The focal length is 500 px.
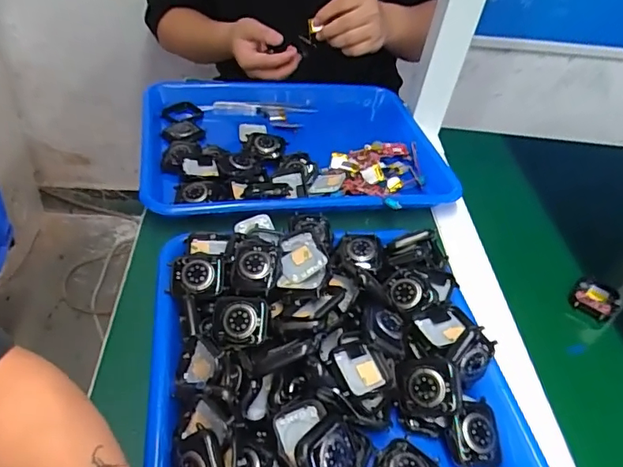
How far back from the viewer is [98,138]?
1323mm

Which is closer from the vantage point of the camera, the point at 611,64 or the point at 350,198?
the point at 350,198

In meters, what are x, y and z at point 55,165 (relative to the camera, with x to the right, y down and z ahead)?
(-0.720, -0.193, 1.383)

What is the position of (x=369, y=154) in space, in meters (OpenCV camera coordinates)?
(0.063, -0.087, 0.558)

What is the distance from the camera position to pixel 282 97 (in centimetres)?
65.3

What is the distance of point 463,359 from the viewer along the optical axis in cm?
35.9

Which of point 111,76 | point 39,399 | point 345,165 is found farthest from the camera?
point 111,76

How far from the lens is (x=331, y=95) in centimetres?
66.7

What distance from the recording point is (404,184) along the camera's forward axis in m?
0.569

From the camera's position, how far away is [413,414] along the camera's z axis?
1.146 ft

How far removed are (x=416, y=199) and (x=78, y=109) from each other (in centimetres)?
105.1

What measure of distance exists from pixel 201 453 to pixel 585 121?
1348 millimetres

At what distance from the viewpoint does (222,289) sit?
38.0 centimetres

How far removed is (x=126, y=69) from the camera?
1101mm

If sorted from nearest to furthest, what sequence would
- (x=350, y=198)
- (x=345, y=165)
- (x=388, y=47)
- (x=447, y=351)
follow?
(x=447, y=351), (x=350, y=198), (x=345, y=165), (x=388, y=47)

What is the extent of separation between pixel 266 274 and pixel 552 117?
1185 millimetres

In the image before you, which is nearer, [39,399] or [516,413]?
[39,399]

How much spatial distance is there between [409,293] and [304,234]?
9.9 cm

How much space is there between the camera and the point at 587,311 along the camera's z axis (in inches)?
18.74

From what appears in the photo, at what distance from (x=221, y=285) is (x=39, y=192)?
4.211ft

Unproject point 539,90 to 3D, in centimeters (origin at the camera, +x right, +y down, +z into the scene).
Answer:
(55.8, -35.1, 127.1)

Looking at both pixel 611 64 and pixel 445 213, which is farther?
pixel 611 64

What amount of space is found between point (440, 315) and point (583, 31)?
1185 mm
